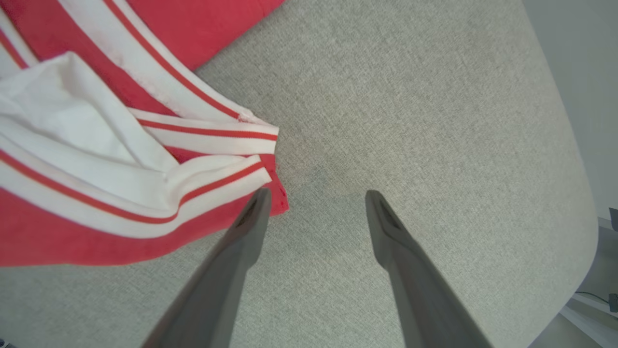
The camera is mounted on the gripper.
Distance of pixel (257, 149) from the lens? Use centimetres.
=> 13.1 cm
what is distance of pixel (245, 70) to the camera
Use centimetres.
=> 12.7 cm
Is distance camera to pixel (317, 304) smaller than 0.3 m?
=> Yes
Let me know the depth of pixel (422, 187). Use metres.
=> 0.171 m
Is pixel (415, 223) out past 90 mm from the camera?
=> Yes
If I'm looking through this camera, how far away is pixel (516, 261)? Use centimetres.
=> 22.0 cm
